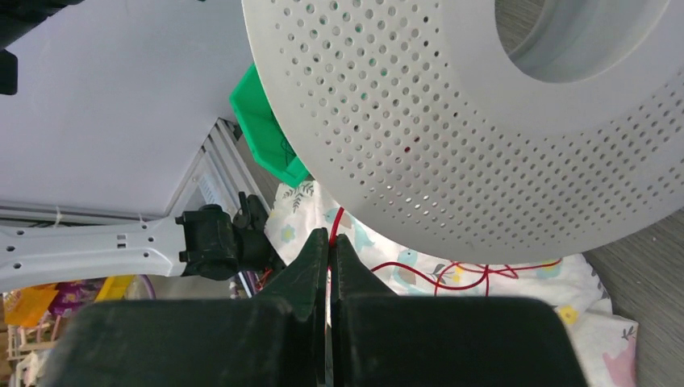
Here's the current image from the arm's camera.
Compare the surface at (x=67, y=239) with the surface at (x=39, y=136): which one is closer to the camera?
the surface at (x=67, y=239)
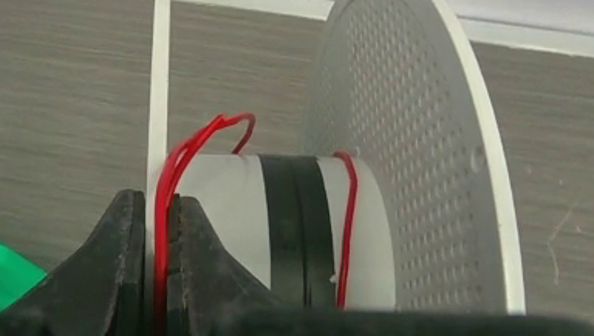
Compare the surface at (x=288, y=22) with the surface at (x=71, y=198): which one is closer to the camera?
the surface at (x=71, y=198)
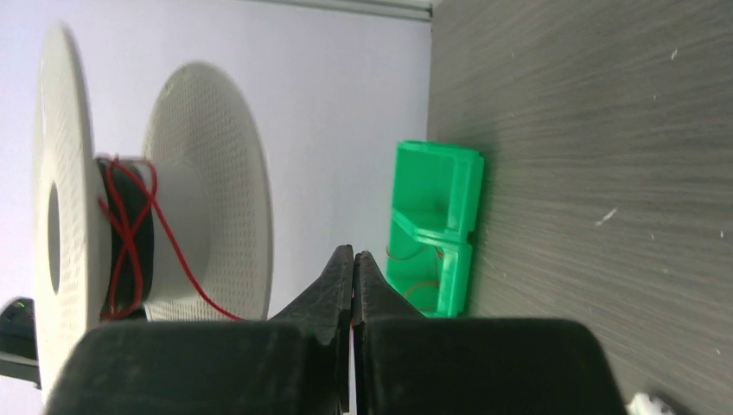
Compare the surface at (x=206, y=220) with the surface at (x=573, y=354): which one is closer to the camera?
the surface at (x=573, y=354)
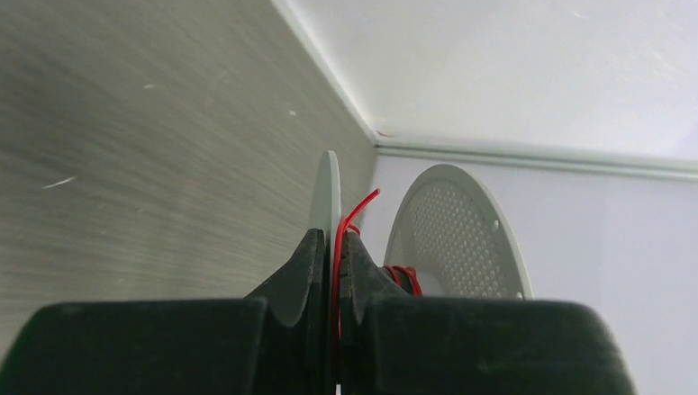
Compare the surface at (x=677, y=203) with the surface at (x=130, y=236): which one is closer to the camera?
the surface at (x=130, y=236)
